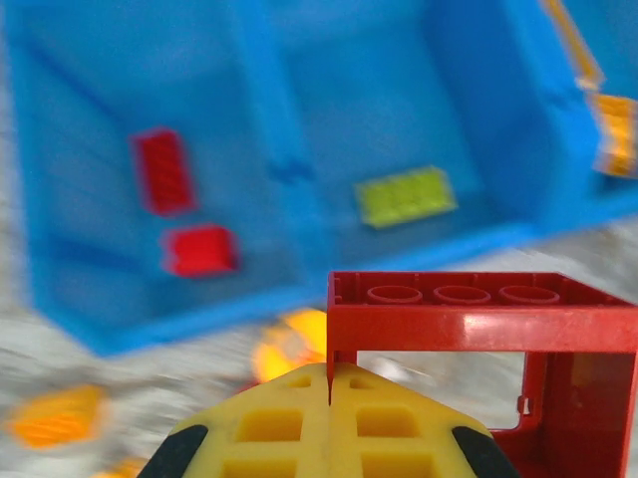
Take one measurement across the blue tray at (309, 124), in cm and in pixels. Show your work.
Physical size ≈ 31.1 cm
Edge pixels: (23, 180), (595, 125)
Size in the image = √((595 - 23)² + (180 - 125)²) = 575 px
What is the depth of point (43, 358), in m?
0.306
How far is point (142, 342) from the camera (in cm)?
24.9
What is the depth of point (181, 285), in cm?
30.8
